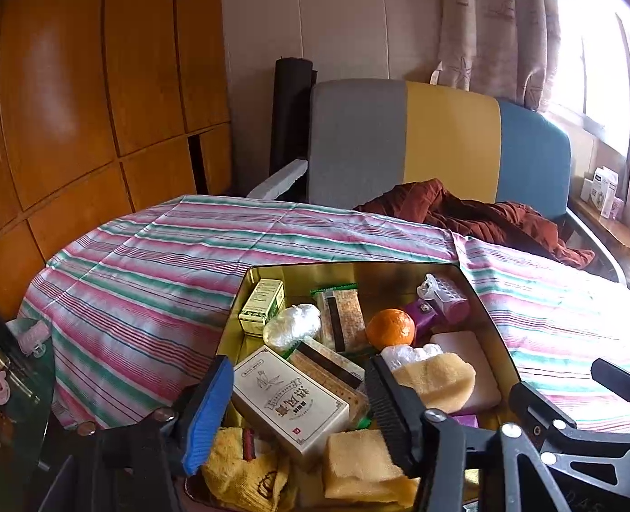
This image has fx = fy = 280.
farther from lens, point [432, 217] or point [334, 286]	Point [432, 217]
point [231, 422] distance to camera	19 centimetres
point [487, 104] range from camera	80 centimetres
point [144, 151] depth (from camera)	82 centimetres
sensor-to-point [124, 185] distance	76 centimetres
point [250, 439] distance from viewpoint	16 centimetres
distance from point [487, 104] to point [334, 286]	100 centimetres
